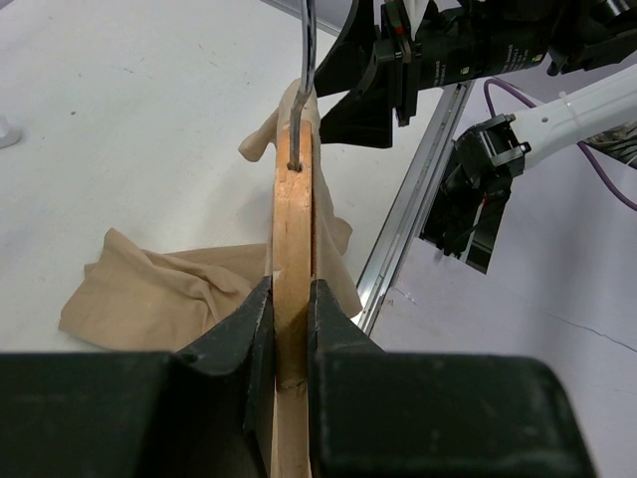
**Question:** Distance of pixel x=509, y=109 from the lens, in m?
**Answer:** ~0.723 m.

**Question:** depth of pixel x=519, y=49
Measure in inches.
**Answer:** ~12.0 in.

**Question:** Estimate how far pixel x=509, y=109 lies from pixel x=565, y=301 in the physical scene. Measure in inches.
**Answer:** ~14.3 in.

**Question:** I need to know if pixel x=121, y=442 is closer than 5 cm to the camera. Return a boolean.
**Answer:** True

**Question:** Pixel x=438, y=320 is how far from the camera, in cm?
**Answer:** ~54.0 cm.

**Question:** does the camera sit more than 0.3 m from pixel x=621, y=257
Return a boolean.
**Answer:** True

